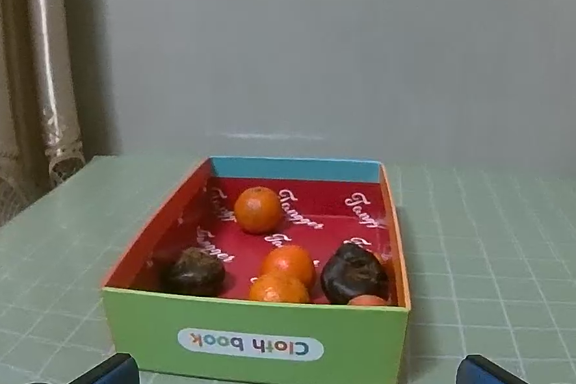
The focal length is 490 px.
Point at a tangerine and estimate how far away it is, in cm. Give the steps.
Position in the image: (258, 207)
Edge pixels: (235, 217), (280, 203)
Apparent size = √((280 - 235)² + (217 - 203)²) = 47 px
True size ≈ 4.1 cm
Depth = focal length × true size / apparent size = 490 × 4.1 / 47 = 42.7 cm
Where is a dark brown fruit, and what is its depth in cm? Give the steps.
Position in the image: (196, 275)
Edge pixels: (162, 271), (225, 271)
Apparent size = 225 - 162 = 63 px
True size ≈ 4.6 cm
Depth = focal length × true size / apparent size = 490 × 4.6 / 63 = 35.8 cm
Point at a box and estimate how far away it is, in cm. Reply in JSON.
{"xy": [333, 201], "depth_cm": 45.5}
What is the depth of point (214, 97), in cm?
66.1
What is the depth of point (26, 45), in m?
0.61
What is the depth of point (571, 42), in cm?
52.9
